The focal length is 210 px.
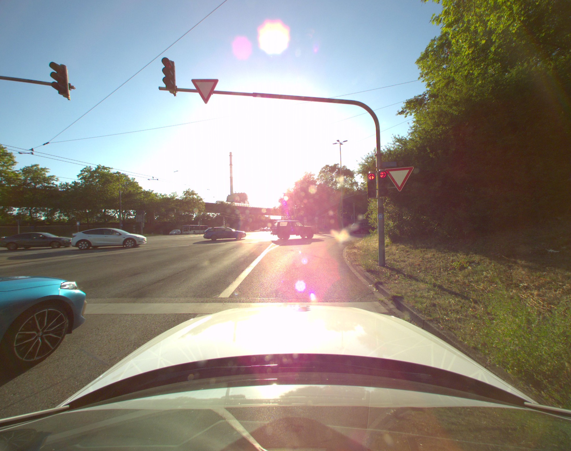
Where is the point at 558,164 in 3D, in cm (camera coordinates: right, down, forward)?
(744, -163, 590)

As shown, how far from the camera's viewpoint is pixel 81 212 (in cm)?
5452

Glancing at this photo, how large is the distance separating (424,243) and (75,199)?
7394 centimetres

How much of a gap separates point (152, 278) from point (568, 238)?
33.6 ft

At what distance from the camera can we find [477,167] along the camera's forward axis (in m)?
6.83

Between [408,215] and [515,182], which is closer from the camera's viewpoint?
[515,182]

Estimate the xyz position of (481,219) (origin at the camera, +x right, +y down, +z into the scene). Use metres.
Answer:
(6.15, -0.14, 6.86)

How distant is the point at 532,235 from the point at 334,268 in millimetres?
5112

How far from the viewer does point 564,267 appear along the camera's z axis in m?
3.89

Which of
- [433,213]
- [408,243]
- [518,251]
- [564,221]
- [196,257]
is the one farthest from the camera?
[196,257]

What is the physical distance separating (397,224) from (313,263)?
4.64 metres

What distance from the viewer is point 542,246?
15.4 feet

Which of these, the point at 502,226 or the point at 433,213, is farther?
the point at 433,213

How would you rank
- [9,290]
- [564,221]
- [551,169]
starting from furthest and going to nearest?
[551,169] → [564,221] → [9,290]

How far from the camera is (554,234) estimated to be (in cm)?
489

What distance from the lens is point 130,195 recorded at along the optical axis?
5687cm

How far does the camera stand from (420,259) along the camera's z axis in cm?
684

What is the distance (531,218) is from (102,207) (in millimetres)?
71265

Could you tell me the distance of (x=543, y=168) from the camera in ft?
20.4

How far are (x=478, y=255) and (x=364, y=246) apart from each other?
6.19 meters

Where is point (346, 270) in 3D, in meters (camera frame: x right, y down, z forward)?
(1.89, 1.52, 7.07)

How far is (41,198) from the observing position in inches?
1952
